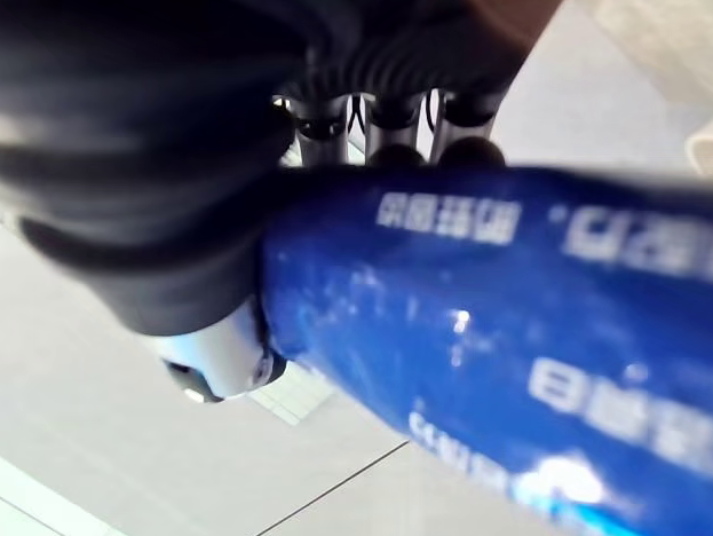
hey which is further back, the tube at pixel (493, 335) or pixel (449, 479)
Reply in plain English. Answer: Pixel (449, 479), I'd say.
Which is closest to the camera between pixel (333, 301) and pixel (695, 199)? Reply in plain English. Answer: Pixel (695, 199) is in front.
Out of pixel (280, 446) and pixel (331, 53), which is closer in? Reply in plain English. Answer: Pretty sure it's pixel (331, 53).
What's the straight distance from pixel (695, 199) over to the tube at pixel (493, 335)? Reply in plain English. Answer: Around 0.03 meters, point to point.
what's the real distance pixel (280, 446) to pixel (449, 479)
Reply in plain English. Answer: Roughly 0.39 meters in a straight line.
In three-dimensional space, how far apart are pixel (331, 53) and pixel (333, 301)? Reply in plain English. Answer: The distance is about 0.05 meters.
